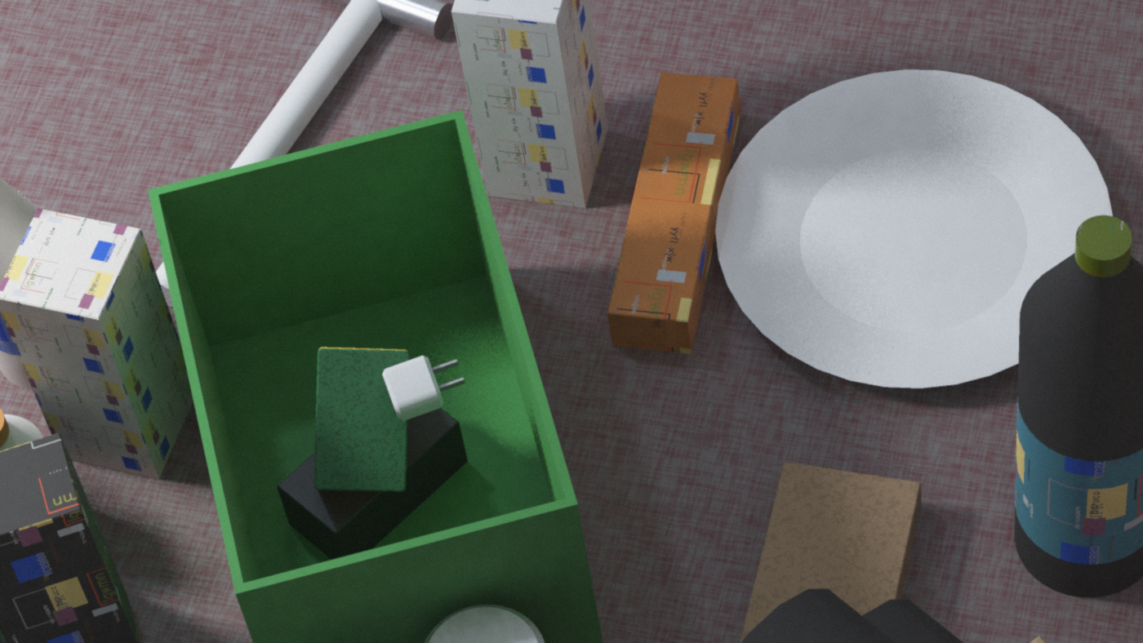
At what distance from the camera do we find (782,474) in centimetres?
204.2

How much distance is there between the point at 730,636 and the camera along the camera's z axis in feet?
6.60

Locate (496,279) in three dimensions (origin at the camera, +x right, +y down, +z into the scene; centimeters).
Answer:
(-4.6, -2.6, 204.1)

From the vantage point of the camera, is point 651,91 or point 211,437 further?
point 651,91

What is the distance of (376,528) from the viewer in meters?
2.06

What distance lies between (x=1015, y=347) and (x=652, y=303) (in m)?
0.23

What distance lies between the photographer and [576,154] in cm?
215.8

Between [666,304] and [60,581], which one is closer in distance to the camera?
[60,581]

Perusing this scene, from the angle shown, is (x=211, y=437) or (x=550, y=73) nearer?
(x=211, y=437)

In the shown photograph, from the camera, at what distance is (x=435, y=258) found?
7.060ft

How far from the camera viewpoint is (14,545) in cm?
189.0

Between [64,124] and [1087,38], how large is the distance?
2.323ft

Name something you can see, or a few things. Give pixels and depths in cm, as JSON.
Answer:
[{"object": "box", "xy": [533, 96], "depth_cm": 211.7}, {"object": "sponge", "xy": [358, 422], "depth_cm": 200.9}]

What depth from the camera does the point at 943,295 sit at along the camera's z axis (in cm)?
213.4

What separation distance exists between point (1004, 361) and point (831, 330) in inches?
4.50

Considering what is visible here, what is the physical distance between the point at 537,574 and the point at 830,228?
37.6 centimetres

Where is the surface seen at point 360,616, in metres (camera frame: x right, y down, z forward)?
(-0.122, 0.171, 1.915)

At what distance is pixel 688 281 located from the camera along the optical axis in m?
2.12
